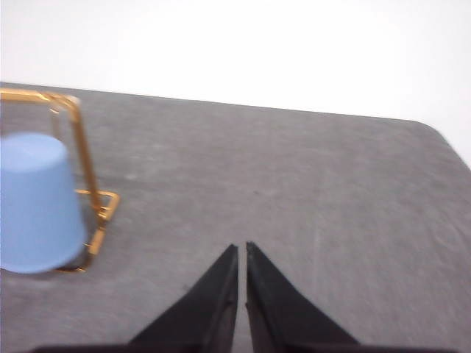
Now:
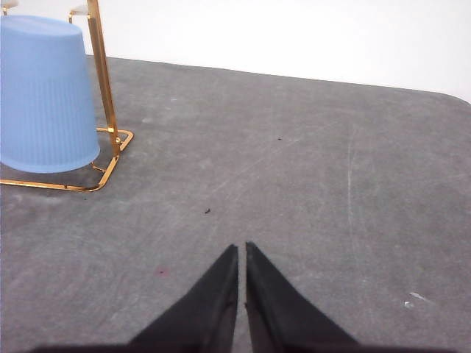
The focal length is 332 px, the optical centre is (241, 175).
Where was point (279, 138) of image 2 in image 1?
[255, 192]
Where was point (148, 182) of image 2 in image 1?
[131, 256]
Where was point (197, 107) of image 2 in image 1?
[179, 156]
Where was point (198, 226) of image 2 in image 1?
hidden
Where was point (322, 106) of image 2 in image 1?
[299, 146]
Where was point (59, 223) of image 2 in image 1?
[53, 311]
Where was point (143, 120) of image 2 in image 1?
[127, 176]
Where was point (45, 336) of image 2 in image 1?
out of view
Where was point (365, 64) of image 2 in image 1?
[341, 96]
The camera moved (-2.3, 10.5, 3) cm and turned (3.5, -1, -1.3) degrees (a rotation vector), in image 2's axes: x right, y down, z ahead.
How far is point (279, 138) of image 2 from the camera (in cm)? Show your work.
Match in image 1: (255, 192)
Lens distortion: small
With the camera's turn undone = (255, 192) rotated by (-3.5, 1, 1.3) degrees = (260, 213)
Shift in y = 213 - 138 = 75 px
Pixels from centre = 213 - 175 = 38 px
Depth = (focal length × move down - pixels from centre × move ahead) / shift = (332 × 10.5 - 38 × 3) / 75 = (3486 - 114) / 75 = 3372 / 75 = 45.0 cm
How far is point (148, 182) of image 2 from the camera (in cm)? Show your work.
Match in image 1: (131, 256)
Lens distortion: small
With the camera's turn undone = (131, 256) rotated by (-3.5, 1, 1.3) degrees = (134, 275)
Shift in y = 275 - 182 = 93 px
Pixels from centre = 275 - 175 = 100 px
Depth = (focal length × move down - pixels from centre × move ahead) / shift = (332 × 10.5 - 100 × 3) / 93 = (3486 - 300) / 93 = 3186 / 93 = 34.3 cm
